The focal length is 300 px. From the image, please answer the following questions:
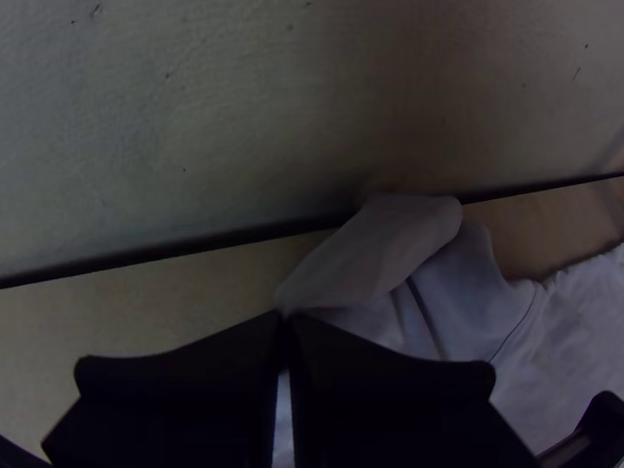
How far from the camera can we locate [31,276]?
16.8cm

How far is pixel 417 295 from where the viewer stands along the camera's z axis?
0.14 m

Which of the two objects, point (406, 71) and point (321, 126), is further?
point (321, 126)

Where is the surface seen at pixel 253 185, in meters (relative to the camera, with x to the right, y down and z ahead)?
(-0.033, -0.027, 0.165)

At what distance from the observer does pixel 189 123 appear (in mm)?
115

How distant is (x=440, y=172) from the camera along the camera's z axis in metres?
0.20

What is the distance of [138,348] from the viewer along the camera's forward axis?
0.14m

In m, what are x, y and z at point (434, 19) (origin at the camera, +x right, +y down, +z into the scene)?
(0.054, -0.090, 0.095)

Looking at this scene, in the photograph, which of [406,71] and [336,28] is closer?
[336,28]

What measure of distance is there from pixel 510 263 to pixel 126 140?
262 millimetres

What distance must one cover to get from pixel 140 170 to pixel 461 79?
17.0 cm

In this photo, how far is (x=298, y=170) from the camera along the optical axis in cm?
16.4

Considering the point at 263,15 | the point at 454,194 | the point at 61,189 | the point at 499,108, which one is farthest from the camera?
the point at 454,194

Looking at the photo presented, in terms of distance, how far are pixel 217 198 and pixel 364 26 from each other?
120 mm

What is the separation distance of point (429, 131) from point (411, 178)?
0.04 metres

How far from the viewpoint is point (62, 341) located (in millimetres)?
131

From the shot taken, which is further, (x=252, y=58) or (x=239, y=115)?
(x=239, y=115)

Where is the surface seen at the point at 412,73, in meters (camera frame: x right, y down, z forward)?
(0.049, -0.075, 0.121)

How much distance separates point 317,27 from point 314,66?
0.02 m

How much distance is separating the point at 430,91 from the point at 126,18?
13.8cm

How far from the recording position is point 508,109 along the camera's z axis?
153 mm

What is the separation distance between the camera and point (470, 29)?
0.10 m

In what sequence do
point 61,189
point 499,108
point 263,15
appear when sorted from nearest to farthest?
point 263,15
point 61,189
point 499,108
